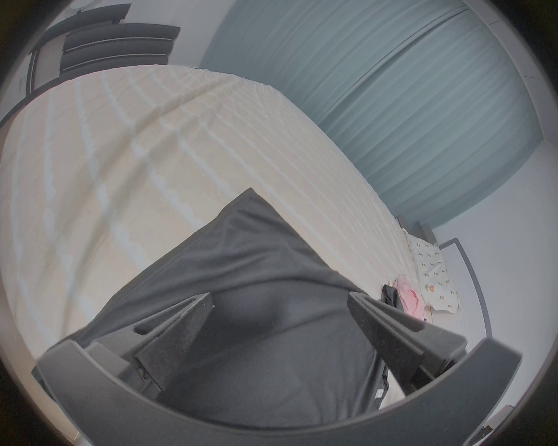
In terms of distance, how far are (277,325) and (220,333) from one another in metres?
0.07

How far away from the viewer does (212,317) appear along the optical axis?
134 mm

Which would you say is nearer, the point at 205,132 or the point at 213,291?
the point at 213,291

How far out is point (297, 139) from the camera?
534 mm

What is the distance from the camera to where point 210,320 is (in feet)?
0.43

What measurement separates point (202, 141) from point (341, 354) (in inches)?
18.00

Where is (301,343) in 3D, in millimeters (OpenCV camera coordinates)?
(33, 166, 173)

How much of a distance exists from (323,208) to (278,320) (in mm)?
290

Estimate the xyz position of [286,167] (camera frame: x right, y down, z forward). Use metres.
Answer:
(0.021, -0.143, 0.373)

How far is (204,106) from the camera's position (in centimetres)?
29.9

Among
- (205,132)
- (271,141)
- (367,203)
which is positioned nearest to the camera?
(205,132)

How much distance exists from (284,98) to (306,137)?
1.869 feet

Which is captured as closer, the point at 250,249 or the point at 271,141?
the point at 250,249

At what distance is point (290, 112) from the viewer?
2.405 feet

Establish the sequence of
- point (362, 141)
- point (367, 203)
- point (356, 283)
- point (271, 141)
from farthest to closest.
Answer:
1. point (362, 141)
2. point (367, 203)
3. point (271, 141)
4. point (356, 283)

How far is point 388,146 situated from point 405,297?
1282 millimetres

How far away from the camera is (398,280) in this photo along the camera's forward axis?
48.2 cm

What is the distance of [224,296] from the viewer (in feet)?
0.50

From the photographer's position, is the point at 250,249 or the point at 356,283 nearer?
the point at 250,249

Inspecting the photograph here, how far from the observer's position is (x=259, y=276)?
0.617 ft

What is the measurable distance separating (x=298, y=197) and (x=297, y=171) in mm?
101

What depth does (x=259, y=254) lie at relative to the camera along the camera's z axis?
0.663 feet

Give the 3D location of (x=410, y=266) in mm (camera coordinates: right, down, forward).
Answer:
(842, 278, 750)
